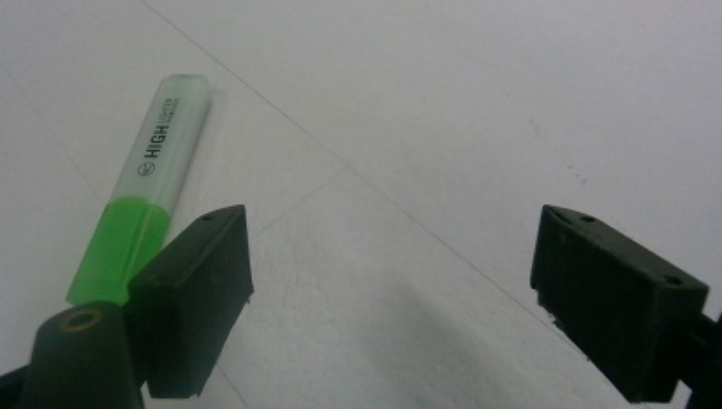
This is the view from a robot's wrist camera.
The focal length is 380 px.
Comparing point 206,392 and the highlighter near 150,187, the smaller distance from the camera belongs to point 206,392.
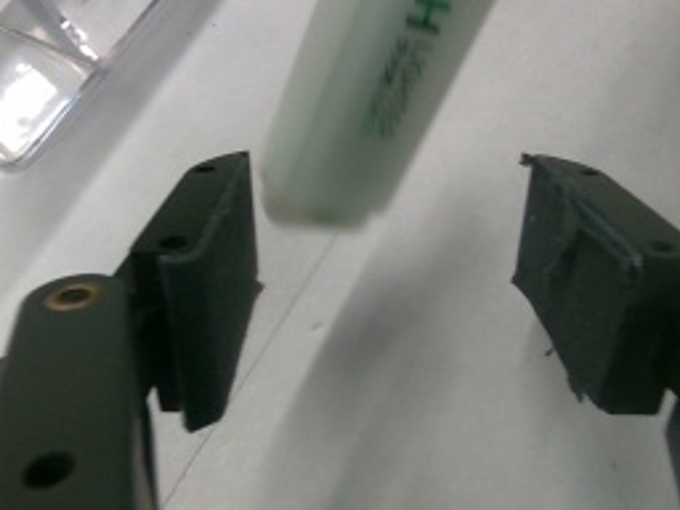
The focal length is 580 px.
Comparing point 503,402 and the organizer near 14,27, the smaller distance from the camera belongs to point 503,402.
